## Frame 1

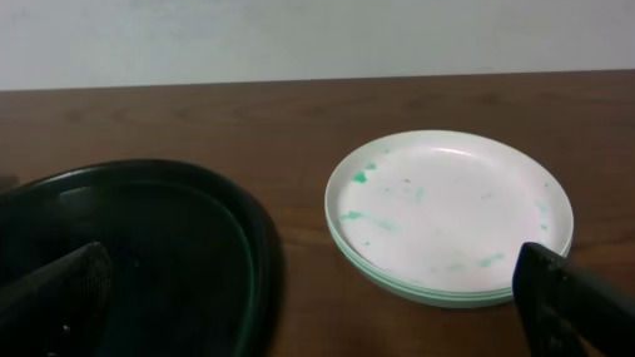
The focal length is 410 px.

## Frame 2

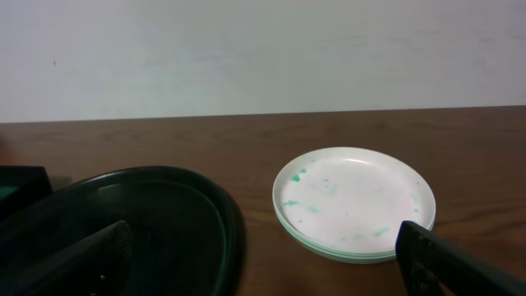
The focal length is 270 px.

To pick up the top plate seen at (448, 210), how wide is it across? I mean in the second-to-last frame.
7.0 in
